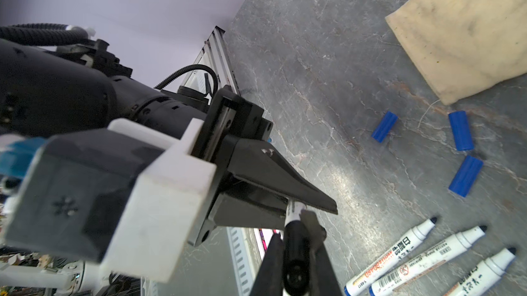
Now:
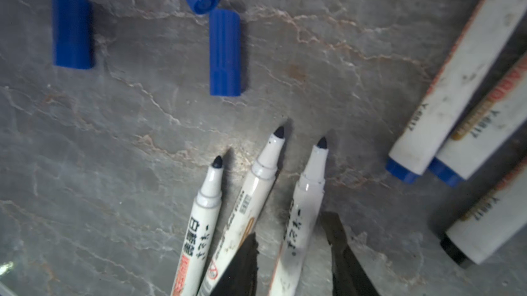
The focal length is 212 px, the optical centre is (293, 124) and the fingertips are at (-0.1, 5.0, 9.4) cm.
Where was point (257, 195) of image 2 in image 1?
[454, 251]
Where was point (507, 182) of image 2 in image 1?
out of view
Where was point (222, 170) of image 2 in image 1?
[434, 225]
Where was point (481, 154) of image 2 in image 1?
out of view
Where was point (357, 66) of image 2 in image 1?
out of view
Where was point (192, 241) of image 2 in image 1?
[401, 248]
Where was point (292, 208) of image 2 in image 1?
[474, 271]
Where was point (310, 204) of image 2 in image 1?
[489, 277]
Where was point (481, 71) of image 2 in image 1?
out of view
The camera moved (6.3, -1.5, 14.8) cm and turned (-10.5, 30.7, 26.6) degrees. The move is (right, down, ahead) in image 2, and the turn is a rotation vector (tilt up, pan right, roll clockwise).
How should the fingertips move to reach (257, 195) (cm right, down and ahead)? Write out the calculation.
Same point in image 1: (454, 251)
Lens distortion: small, but non-square pixels can throw off triangulation
Estimated depth ≈ 9.9 cm
Right of the camera ≈ -1.7 cm
Down from the camera ≈ 3.1 cm
Offset = (right, down, depth) - fingertips = (-1.7, 3.1, 9.9) - (-0.1, 5.0, 9.4) = (-1.6, -1.9, 0.5) cm
Between the fingers? maybe
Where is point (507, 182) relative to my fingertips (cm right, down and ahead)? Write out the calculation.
Same point in image 1: out of view, so can't triangulate
Estimated depth ≈ 8.4 cm
Right of the camera = (x - centre x) × depth / focal length = (507 - 293) × 8.4 / 212 = 8.5 cm
Down from the camera = (y - centre y) × depth / focal length = (182 - 124) × 8.4 / 212 = 2.3 cm
Offset = (right, down, depth) - fingertips = (8.5, 2.3, 8.4) - (-0.1, 5.0, 9.4) = (8.6, -2.7, -1.0) cm
Between the fingers? no
